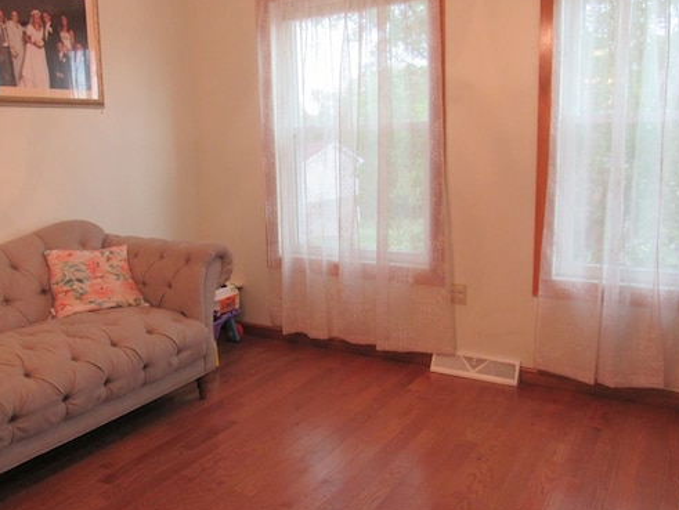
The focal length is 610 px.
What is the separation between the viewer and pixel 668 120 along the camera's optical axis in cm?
260

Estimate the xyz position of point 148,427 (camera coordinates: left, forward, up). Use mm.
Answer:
(856, 2698, -774)

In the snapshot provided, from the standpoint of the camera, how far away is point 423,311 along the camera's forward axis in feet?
11.1

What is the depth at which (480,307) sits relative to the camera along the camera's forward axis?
3265 millimetres

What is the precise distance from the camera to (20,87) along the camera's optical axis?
9.64 feet

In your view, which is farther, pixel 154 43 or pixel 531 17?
pixel 154 43

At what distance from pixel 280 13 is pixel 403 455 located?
247cm

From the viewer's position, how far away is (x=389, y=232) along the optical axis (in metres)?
3.34

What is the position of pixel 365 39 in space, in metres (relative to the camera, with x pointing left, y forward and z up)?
(-0.14, 3.21, 1.14)

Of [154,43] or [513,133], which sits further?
[154,43]

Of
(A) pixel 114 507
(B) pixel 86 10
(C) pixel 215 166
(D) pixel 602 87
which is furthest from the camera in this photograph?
(C) pixel 215 166

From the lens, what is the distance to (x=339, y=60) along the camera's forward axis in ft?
10.9

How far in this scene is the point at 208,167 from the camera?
404 centimetres

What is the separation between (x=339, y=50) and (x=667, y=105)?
161cm

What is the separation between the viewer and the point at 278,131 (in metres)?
3.57

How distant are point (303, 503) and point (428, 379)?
127 cm

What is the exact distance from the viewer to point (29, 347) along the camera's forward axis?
2334 mm

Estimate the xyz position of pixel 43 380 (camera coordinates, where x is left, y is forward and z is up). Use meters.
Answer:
(1.07, 2.15, -0.46)

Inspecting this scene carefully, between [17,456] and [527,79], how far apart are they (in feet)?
8.87

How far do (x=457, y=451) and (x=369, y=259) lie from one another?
126 centimetres

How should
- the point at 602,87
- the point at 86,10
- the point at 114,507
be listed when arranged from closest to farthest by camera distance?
1. the point at 114,507
2. the point at 602,87
3. the point at 86,10

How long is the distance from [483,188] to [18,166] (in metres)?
2.36
